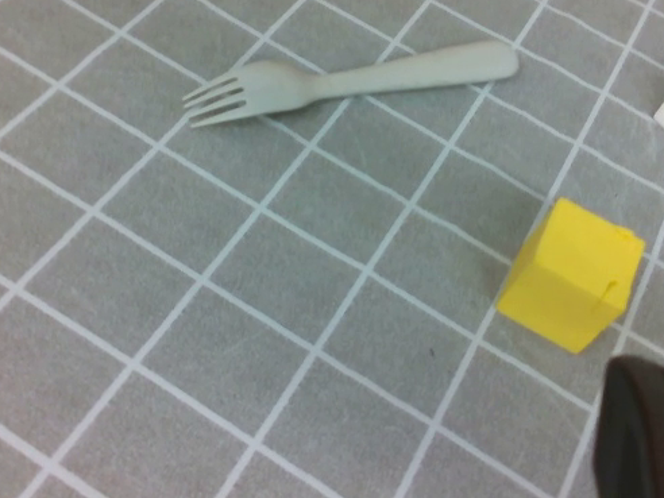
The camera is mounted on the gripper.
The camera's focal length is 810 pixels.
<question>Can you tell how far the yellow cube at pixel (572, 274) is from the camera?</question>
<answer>About 28.4 cm.</answer>
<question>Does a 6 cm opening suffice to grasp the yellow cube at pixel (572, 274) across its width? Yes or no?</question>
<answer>Yes.</answer>
